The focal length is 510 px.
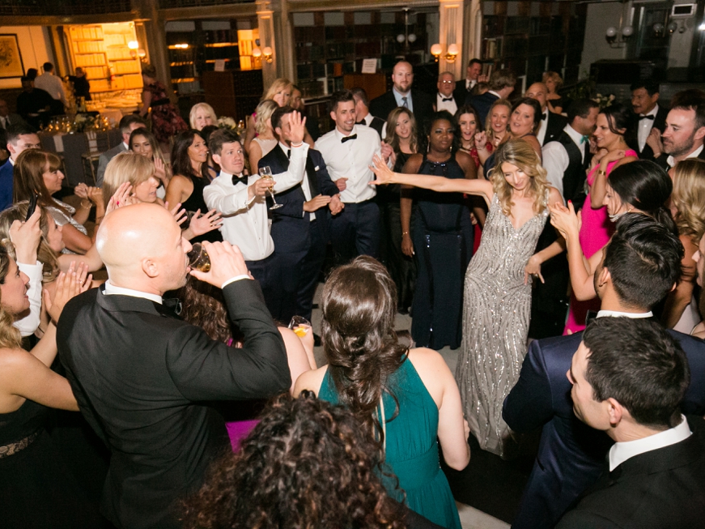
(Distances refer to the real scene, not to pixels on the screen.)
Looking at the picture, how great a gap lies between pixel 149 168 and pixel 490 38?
8958 millimetres

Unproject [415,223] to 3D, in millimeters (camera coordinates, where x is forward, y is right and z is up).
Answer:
(3450, 425, 273)

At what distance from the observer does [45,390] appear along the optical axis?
1.60 metres

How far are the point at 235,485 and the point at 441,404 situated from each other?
0.78 metres

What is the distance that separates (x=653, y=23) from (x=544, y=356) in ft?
57.2

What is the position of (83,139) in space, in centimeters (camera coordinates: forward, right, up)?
(781, -416, 193)

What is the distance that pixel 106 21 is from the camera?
39.4 feet

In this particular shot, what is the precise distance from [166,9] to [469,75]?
756 cm

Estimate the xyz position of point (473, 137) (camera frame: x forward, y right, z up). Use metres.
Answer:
(3.88, 0.91, 0.96)

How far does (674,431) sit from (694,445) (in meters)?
0.05

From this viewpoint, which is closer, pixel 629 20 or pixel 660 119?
pixel 660 119

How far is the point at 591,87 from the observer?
11178 millimetres

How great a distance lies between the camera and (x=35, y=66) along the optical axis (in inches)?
543

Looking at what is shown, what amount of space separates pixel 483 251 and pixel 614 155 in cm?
127

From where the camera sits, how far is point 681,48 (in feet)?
48.9

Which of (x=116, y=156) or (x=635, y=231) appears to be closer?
(x=635, y=231)

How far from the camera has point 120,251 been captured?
53.7 inches

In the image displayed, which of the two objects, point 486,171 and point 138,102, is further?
point 138,102

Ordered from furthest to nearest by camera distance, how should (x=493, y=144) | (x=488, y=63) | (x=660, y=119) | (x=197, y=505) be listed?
1. (x=488, y=63)
2. (x=660, y=119)
3. (x=493, y=144)
4. (x=197, y=505)

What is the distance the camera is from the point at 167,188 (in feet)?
11.5

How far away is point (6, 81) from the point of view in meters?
13.2

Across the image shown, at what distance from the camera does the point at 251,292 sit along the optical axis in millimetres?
1427

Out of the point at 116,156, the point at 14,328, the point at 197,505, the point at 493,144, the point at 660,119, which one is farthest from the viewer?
the point at 660,119
